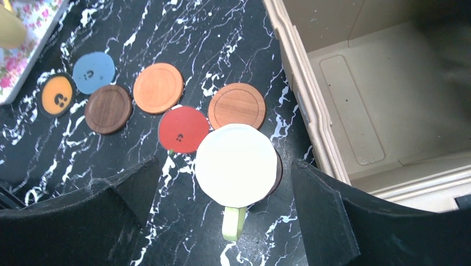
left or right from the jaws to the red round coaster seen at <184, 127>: left
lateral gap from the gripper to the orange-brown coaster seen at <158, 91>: 120 millimeters to the left
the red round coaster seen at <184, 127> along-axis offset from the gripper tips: 176 millimeters
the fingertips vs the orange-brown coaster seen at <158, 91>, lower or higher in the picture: lower
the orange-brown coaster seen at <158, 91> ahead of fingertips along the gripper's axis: 234 millimeters
